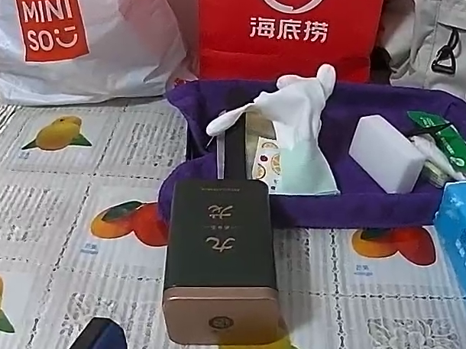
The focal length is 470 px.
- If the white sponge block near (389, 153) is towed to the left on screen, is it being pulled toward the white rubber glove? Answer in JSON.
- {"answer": "yes"}
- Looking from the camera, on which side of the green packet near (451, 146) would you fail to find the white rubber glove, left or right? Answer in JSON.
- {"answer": "right"}
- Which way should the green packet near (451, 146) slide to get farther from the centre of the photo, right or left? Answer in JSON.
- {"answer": "right"}
